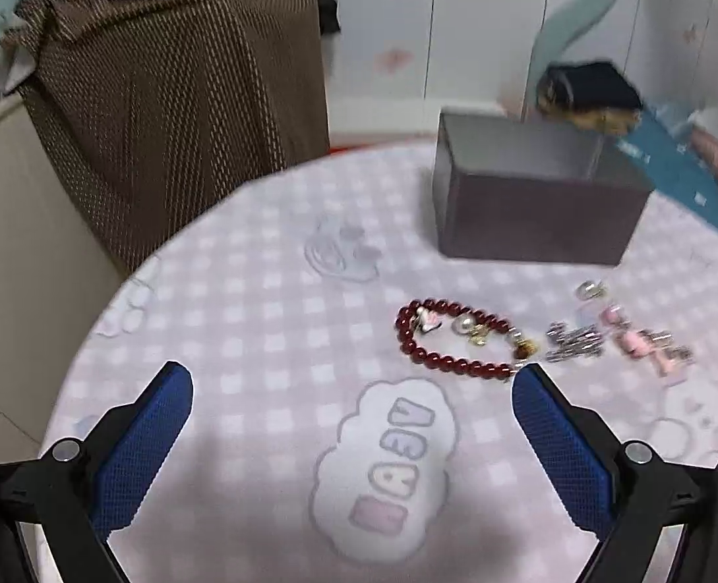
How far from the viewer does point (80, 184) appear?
679 millimetres

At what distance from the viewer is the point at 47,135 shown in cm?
57.3

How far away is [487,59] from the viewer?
117.6 cm

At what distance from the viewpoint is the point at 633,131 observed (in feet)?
3.521

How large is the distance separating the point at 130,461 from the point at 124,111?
703 mm

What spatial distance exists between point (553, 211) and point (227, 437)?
22.5 cm

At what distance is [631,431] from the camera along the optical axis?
17.3 centimetres

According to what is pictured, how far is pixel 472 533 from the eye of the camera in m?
0.148

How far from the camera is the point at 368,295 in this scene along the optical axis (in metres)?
0.245

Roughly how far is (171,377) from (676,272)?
342 millimetres

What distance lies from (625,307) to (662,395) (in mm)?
70

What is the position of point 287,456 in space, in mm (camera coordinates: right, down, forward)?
(-32, 77, 175)

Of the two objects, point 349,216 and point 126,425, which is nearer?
point 126,425

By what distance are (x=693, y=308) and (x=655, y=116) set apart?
4.906 feet

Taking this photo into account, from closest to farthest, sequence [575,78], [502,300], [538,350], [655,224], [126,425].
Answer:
[126,425] → [538,350] → [502,300] → [655,224] → [575,78]

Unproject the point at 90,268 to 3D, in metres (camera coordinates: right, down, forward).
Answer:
(-0.618, -0.039, 0.786)

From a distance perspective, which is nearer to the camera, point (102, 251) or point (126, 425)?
point (126, 425)

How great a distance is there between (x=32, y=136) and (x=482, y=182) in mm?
800

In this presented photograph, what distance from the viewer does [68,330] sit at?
70.4cm

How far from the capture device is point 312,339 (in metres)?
0.222

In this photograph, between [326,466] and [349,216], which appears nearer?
[326,466]

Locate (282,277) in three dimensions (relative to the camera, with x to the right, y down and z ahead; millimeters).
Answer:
(-49, -9, 255)

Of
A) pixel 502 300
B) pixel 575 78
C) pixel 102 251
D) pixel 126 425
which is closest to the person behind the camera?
pixel 126 425
